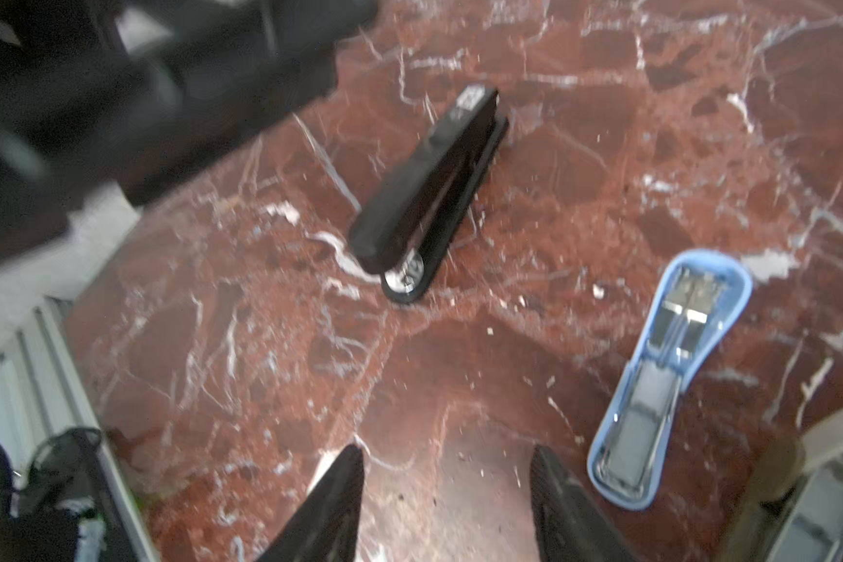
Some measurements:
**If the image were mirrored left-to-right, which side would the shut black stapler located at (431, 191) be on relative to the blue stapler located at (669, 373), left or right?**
Right

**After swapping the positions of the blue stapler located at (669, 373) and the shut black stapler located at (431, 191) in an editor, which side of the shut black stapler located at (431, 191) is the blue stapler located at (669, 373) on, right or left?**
Left

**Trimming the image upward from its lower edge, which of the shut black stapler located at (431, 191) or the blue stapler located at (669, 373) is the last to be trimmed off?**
The shut black stapler

